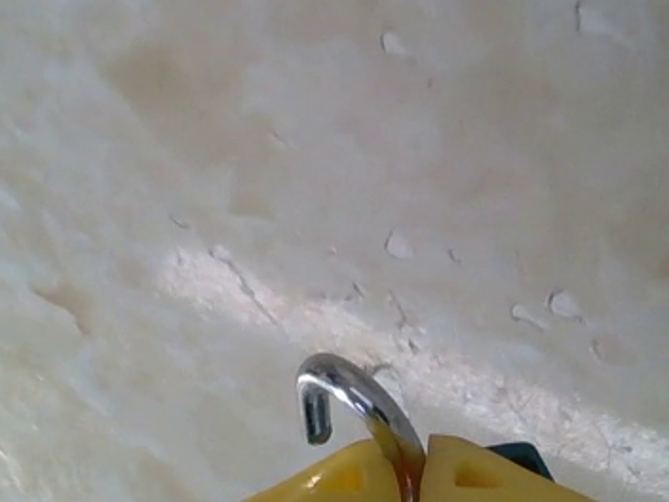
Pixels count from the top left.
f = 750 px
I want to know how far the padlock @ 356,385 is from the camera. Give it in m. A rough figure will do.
0.09 m from the camera.
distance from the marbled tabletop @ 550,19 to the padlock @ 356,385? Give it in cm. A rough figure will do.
Around 13 cm, point to point.
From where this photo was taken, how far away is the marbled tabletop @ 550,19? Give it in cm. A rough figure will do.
Maybe 18 cm.
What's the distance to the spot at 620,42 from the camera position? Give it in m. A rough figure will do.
Somewhere near 0.18 m.
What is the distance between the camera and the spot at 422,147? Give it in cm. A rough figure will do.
The depth is 20 cm.
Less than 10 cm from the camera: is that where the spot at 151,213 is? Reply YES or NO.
NO.
